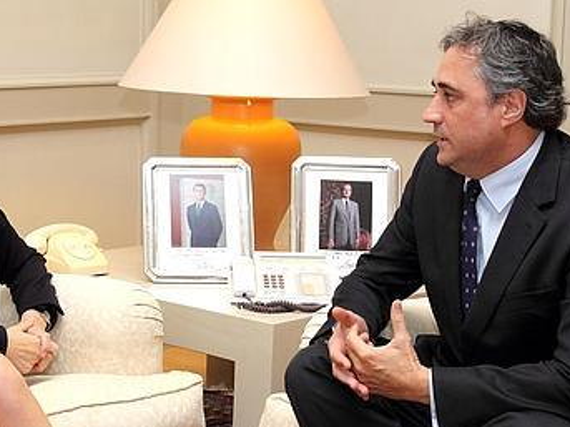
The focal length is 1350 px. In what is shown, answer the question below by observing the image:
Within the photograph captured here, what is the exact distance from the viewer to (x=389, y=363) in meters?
2.34

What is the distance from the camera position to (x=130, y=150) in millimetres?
5091

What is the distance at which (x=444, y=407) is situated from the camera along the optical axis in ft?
7.54

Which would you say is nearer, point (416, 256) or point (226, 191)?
point (416, 256)

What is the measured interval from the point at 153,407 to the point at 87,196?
7.65ft

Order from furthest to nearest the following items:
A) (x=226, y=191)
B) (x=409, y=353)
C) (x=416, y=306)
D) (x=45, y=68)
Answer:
(x=45, y=68)
(x=226, y=191)
(x=416, y=306)
(x=409, y=353)

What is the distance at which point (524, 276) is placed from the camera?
7.85 feet

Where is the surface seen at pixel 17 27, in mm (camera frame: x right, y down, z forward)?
(-909, -633, 4542)

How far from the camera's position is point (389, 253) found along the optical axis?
275 cm

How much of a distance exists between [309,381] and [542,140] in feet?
2.03

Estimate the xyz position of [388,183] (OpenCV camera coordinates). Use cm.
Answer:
(27, -8, 349)

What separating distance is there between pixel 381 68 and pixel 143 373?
2.06 metres

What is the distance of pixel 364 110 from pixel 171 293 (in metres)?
1.67

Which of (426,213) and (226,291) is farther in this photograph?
(226,291)

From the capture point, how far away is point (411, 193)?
2.71m

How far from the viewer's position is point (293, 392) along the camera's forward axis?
8.36 feet

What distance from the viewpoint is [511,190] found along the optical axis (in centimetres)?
251

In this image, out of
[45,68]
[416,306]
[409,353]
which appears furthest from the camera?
[45,68]

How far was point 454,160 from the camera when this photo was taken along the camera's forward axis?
8.20ft

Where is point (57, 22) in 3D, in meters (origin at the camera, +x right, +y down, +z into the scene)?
(-0.80, -0.67, 4.68)

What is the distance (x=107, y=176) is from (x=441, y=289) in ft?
8.57

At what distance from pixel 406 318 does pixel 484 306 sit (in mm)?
479

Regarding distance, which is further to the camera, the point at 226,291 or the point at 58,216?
the point at 58,216
